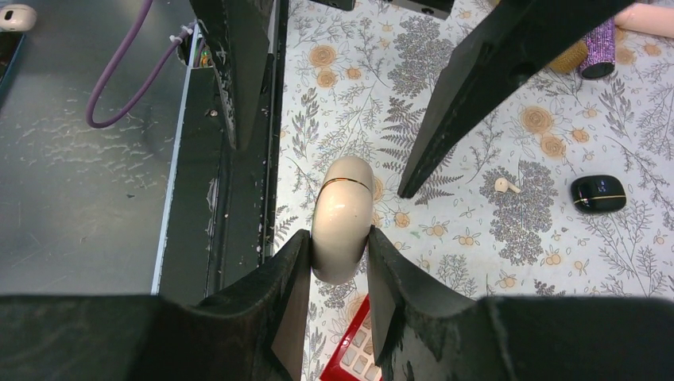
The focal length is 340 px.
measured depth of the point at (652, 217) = 0.390 metres.
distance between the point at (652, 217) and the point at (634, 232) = 0.029 metres.
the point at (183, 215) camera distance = 0.432 metres.
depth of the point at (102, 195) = 0.450 metres.
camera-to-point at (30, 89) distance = 0.521 metres.
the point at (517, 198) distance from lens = 0.410 metres.
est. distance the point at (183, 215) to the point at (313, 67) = 0.269 metres.
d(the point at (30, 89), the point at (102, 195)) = 0.239 metres.
